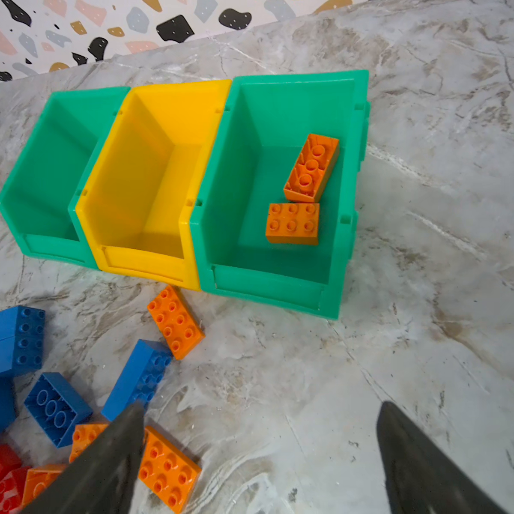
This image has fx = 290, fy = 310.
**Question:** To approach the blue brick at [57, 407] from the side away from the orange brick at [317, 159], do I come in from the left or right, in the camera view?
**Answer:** Left.

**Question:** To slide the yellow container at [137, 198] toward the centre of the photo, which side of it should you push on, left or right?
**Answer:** Left.

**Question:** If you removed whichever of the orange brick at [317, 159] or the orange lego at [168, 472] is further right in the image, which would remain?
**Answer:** The orange lego.

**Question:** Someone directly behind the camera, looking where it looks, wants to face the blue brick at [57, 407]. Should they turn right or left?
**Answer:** Left.

